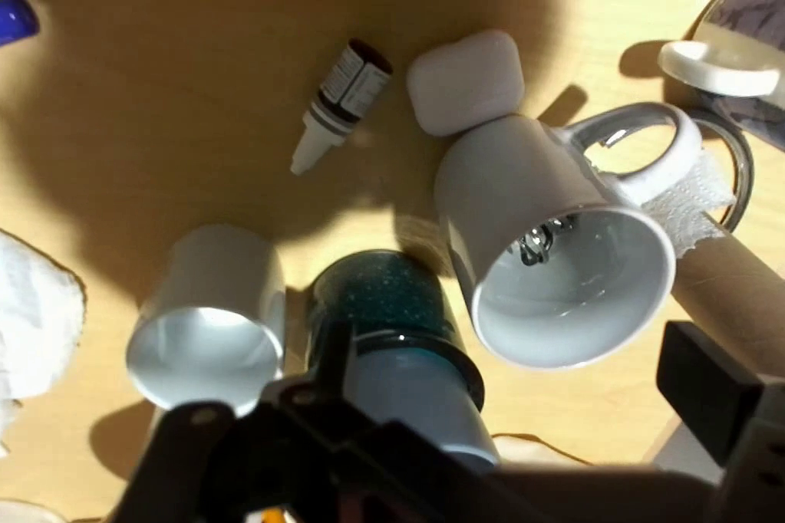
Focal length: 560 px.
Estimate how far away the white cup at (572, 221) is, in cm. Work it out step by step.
True size ≈ 12.2 cm
Edge pixels: (564, 127), (586, 363)
Apparent size = √((586 - 564)² + (363 - 127)²) = 237 px
Distance from the camera = focal length · true size / apparent size = 560 · 12.2 / 237 = 28.8 cm
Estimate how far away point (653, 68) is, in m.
0.32
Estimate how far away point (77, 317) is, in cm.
34.2
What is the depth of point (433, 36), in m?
0.29
